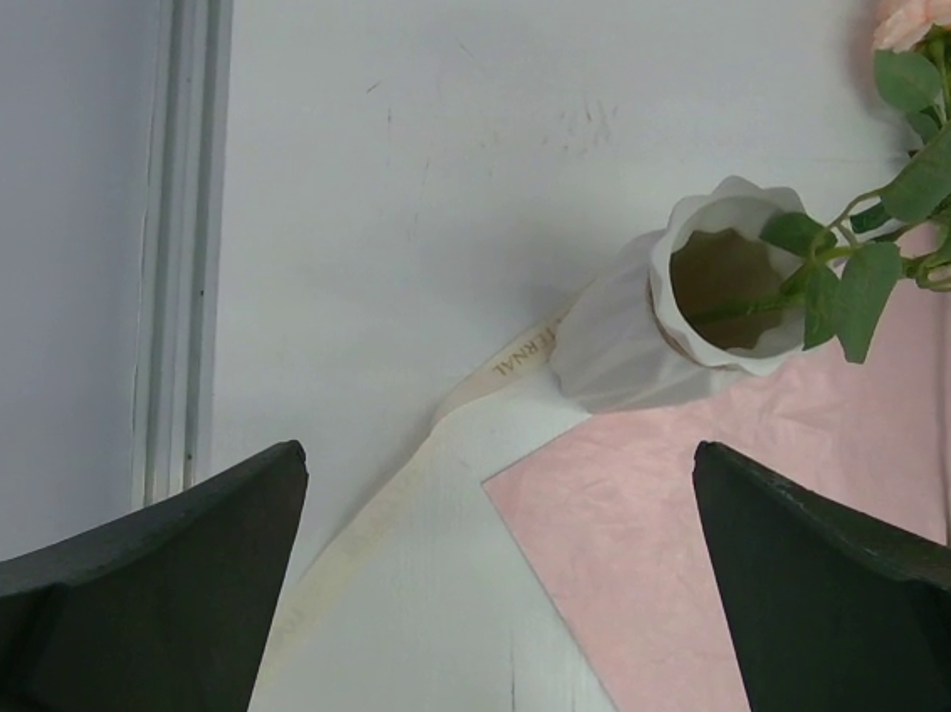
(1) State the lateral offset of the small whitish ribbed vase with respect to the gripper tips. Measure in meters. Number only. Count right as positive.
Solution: 0.054
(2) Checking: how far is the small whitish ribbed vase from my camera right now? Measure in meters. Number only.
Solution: 0.278
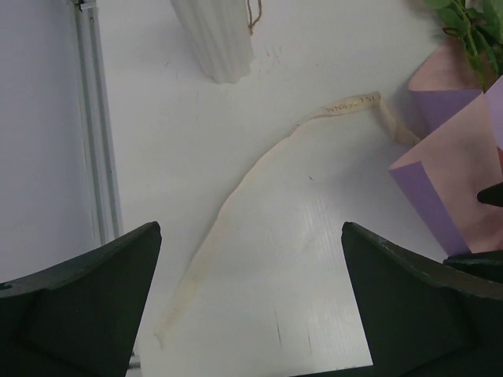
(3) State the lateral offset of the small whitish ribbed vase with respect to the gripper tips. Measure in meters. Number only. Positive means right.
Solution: -0.039
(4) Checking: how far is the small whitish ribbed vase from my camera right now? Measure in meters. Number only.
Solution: 0.328
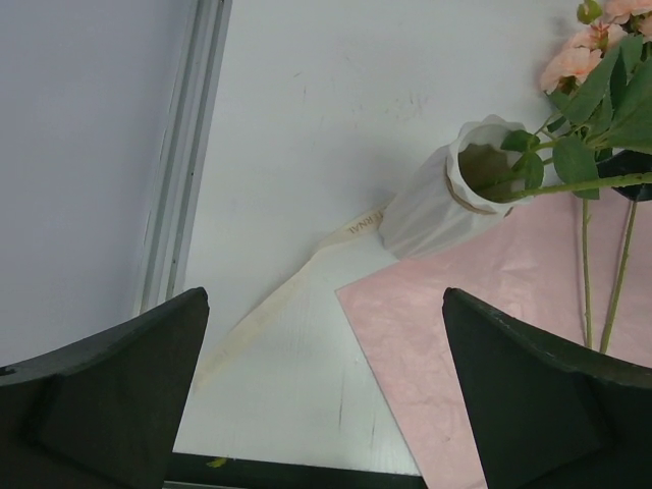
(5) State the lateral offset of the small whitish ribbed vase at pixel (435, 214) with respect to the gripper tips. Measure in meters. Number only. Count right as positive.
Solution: 0.088
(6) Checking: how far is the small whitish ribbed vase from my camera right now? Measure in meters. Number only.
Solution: 0.323
